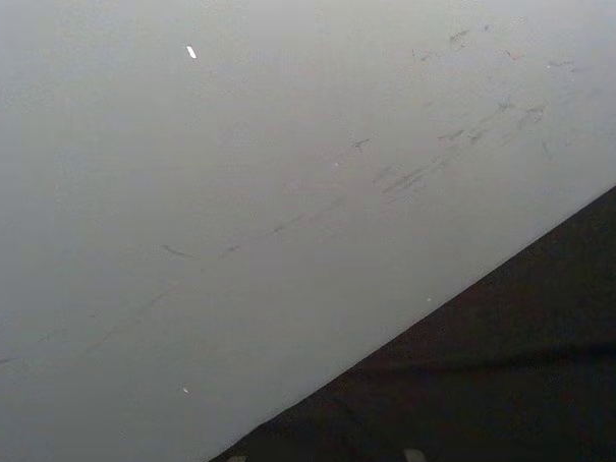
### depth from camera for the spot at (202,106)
36.3 centimeters.

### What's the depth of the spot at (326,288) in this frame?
43.8 centimeters.

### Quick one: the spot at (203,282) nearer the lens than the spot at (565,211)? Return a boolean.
True

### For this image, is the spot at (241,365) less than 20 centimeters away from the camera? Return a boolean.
False

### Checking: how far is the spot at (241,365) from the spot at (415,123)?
32.1 centimeters.

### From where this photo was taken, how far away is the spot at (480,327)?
42.6 centimeters.

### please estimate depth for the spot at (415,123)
43.4 centimeters.

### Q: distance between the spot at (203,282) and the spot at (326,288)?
13.0 centimeters.

